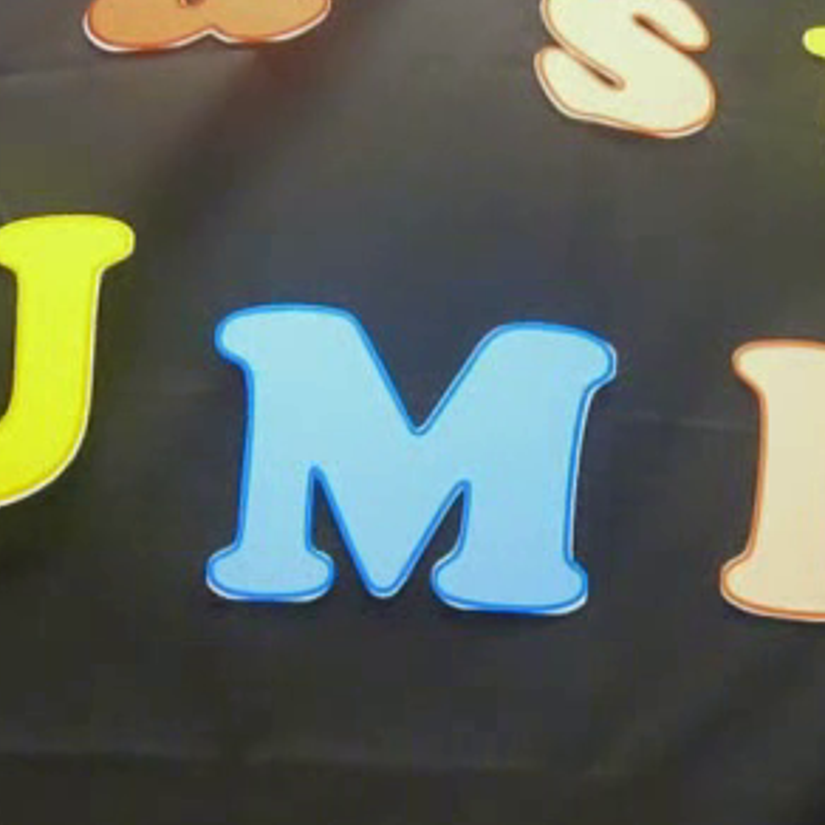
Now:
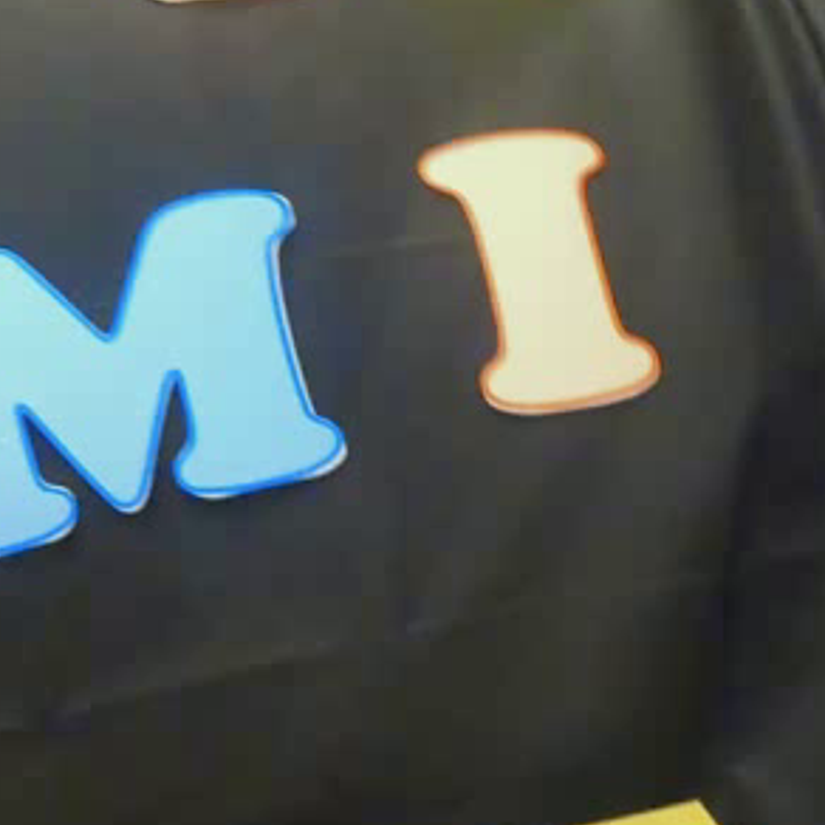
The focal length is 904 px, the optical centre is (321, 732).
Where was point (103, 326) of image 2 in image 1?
[415, 418]
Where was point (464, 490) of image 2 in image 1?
[674, 664]
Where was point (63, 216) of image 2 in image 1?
[410, 298]
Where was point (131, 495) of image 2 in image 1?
[386, 582]
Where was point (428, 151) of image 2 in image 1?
[747, 341]
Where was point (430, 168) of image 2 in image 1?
[744, 358]
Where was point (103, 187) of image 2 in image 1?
[453, 282]
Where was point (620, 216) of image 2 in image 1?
out of view
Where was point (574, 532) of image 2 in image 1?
[753, 720]
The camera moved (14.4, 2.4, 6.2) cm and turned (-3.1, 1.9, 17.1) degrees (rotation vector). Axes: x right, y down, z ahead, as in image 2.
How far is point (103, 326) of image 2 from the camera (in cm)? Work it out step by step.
In image 1: (415, 418)
Lens distortion: too large to triangulate
Depth by eye ≈ 66.3 cm
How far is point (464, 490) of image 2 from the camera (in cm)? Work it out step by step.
In image 1: (674, 664)
Lens distortion: too large to triangulate
Depth by eye ≈ 74.8 cm
